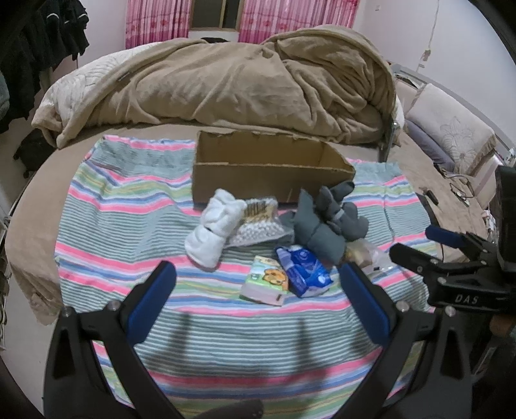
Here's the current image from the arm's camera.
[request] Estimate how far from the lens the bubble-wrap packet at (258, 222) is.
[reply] 24.1 centimeters
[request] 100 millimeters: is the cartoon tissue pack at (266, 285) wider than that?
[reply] nope
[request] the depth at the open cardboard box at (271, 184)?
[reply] 27.1 centimeters
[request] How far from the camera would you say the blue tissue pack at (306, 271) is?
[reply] 22.5 centimeters
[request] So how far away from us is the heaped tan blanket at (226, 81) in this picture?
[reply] 44.3 centimeters
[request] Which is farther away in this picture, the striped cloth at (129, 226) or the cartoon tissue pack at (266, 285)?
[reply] the striped cloth
